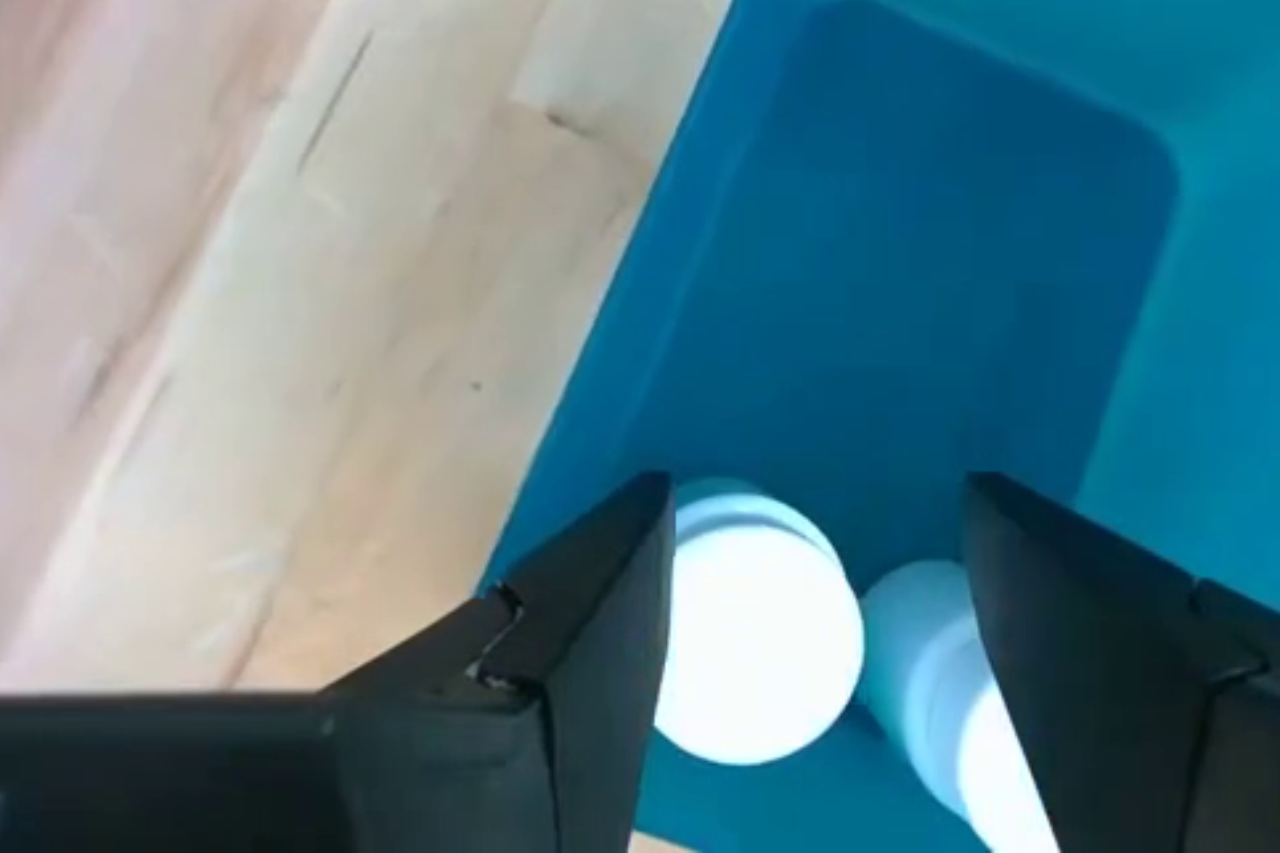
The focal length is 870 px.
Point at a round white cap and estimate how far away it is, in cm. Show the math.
Location: (764, 631)
Opposite edges: (750, 764), (778, 527)
Apparent size = sqrt((778 - 750)^2 + (764 - 527)^2) = 239 px
True size ≈ 3.3 cm
Depth = focal length * true size / apparent size = 870 * 3.3 / 239 = 12.0 cm
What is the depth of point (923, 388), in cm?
20.7
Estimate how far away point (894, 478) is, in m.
0.204
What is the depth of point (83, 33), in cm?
19.1
